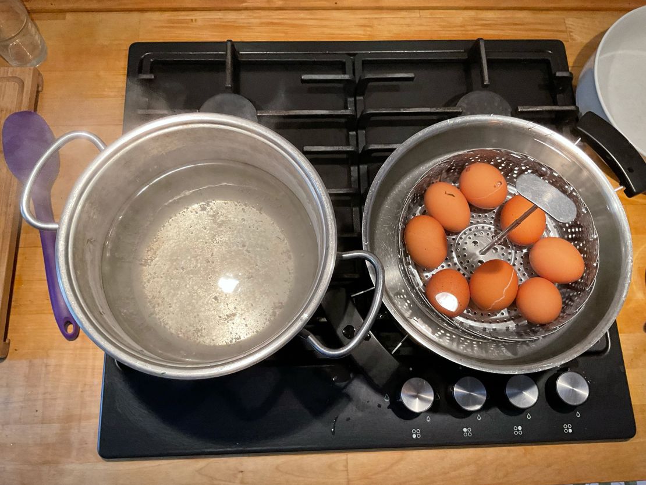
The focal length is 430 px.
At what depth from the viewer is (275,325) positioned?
1.96 ft

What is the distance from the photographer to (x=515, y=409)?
62 centimetres

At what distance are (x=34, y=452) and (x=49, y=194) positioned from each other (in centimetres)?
40

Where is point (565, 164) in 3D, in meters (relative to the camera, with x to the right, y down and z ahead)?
(0.37, -0.12, 0.66)

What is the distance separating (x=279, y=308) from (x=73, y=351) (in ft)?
1.10

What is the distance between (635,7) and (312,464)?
104 centimetres

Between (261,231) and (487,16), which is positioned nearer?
(261,231)

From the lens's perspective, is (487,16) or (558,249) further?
(487,16)

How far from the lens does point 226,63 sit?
0.71m

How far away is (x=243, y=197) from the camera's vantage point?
679 mm

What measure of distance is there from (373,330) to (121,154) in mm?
423

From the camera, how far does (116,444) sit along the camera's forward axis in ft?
1.99

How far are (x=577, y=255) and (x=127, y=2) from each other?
0.90 meters

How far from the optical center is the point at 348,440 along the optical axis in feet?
2.02

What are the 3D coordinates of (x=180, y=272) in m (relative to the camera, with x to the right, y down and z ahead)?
(-0.22, 0.04, 0.64)

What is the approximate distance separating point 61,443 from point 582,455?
2.59 ft

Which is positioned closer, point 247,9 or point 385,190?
point 385,190

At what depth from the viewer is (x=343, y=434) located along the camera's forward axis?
2.02 ft

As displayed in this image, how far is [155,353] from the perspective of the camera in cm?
53

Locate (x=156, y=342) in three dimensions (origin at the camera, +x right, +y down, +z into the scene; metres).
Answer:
(-0.23, 0.14, 0.58)

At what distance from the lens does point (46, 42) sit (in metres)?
0.79
